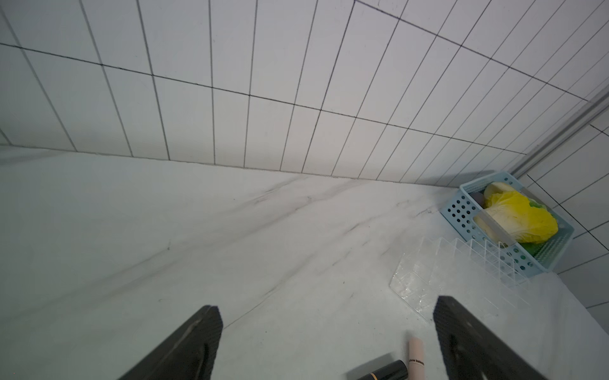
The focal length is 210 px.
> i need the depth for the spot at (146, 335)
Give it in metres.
0.231 metres
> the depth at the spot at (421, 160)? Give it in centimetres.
55.4 centimetres
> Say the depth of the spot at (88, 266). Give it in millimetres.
253 millimetres
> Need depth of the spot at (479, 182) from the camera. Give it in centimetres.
54.6 centimetres
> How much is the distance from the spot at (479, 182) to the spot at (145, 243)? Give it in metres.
0.701 metres
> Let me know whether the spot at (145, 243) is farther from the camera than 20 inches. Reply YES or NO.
NO
